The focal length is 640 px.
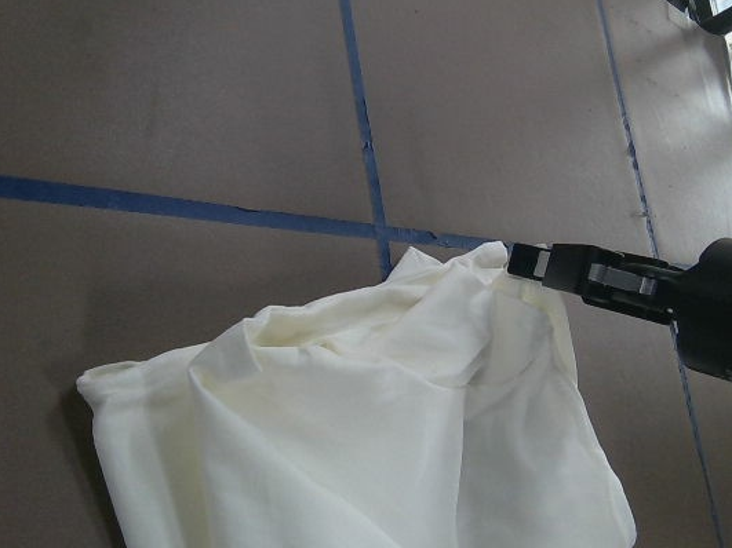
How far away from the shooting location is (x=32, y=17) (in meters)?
0.306

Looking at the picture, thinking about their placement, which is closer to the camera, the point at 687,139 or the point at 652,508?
the point at 652,508

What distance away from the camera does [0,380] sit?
0.842ft

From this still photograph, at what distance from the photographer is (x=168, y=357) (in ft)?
0.956

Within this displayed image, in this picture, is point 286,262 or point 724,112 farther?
point 724,112

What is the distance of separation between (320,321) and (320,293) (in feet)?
0.087

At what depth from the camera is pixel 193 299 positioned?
0.319 metres

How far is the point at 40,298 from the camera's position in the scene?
275 mm

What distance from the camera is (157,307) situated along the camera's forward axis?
306 mm

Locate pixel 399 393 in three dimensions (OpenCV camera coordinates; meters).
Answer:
(0.018, 0.065, 0.349)

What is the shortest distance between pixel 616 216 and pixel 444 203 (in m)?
0.260

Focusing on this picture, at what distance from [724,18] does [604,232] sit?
0.746 m

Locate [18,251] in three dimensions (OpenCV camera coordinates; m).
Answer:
(-0.145, -0.009, 0.274)

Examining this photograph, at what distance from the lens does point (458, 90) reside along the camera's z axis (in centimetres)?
51.4

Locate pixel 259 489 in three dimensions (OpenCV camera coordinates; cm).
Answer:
(-4.6, 9.3, 27.5)

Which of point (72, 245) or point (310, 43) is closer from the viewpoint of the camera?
point (72, 245)

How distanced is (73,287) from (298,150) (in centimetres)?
15.7

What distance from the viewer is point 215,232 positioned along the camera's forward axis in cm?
33.7

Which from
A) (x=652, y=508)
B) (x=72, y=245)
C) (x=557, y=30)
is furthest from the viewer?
(x=557, y=30)

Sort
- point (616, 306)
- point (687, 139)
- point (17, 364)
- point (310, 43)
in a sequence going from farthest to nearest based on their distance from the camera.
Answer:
point (687, 139)
point (310, 43)
point (616, 306)
point (17, 364)

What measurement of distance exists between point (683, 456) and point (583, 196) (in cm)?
27.0

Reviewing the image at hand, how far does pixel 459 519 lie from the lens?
0.374 meters

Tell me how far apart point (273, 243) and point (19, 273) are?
12.8cm
